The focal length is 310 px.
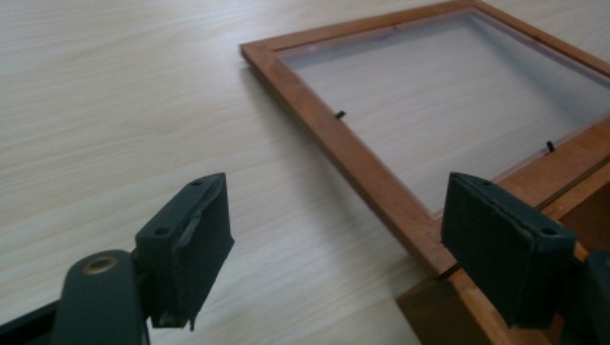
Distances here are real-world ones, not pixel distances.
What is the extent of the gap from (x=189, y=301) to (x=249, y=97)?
0.17 m

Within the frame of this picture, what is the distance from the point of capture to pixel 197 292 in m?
0.07

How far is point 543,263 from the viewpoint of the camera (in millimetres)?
65

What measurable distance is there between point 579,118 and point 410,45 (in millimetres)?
163

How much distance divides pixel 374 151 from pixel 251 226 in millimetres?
99

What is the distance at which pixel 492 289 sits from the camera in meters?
0.08

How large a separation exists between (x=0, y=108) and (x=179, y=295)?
0.20 metres

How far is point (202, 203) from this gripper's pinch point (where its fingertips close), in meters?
0.05

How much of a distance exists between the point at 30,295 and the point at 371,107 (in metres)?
0.23

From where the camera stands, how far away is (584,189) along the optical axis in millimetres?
161

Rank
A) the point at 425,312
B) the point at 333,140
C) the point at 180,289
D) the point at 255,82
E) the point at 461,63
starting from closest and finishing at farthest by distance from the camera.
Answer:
the point at 180,289 < the point at 425,312 < the point at 333,140 < the point at 255,82 < the point at 461,63

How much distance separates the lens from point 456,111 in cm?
25.2

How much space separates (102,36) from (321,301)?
236 mm

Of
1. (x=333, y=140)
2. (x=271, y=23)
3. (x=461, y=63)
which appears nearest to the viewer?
(x=333, y=140)

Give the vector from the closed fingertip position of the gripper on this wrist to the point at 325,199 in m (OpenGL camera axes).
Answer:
(0.003, -0.008, -0.076)

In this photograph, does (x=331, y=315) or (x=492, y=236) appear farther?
(x=331, y=315)

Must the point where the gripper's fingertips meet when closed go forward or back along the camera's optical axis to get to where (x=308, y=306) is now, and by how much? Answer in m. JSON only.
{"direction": "forward", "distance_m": 0.042}

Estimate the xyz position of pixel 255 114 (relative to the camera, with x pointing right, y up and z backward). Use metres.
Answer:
(-0.034, 0.040, -0.213)

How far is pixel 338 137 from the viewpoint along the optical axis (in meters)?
0.17

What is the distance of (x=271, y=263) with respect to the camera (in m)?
0.16

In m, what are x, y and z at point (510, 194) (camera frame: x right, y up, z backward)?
(0.054, -0.006, -0.081)

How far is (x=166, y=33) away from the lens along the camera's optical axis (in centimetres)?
23.9

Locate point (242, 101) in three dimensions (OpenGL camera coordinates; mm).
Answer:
(-44, 50, -217)

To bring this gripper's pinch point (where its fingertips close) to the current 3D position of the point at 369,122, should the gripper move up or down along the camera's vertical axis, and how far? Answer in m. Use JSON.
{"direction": "up", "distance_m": 0.044}

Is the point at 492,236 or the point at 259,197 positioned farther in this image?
the point at 259,197

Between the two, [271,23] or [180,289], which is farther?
[271,23]

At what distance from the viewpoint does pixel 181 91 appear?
0.696ft
